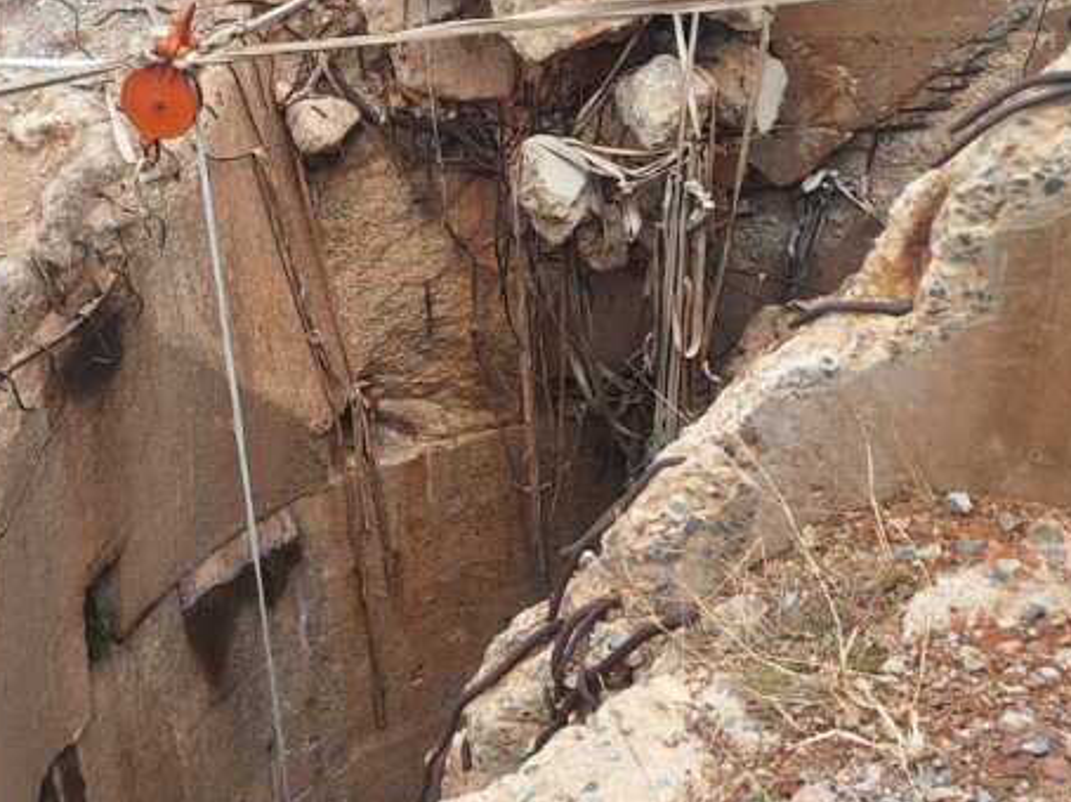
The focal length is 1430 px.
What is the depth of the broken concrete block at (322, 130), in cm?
532.8
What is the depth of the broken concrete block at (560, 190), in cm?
502.0
